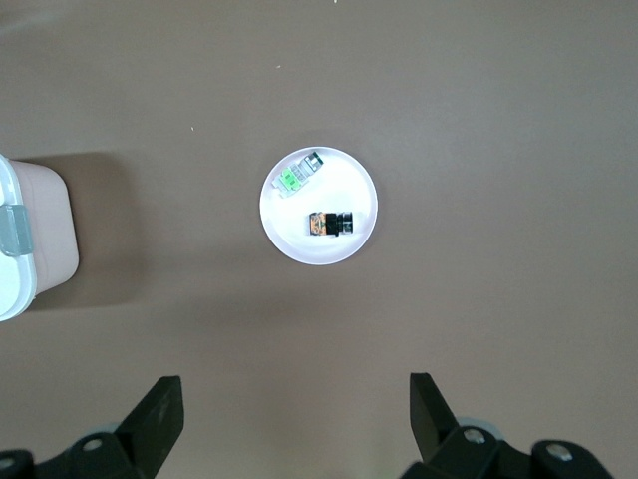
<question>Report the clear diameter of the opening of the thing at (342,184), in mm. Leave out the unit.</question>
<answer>174</answer>
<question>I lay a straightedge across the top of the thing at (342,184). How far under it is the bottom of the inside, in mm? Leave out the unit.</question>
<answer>13</answer>
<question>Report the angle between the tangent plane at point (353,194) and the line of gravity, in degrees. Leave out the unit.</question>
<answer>88</answer>
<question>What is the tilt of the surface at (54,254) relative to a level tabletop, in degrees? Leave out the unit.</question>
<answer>79</answer>
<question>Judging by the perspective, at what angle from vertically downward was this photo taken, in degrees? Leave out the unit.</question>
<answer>8</answer>
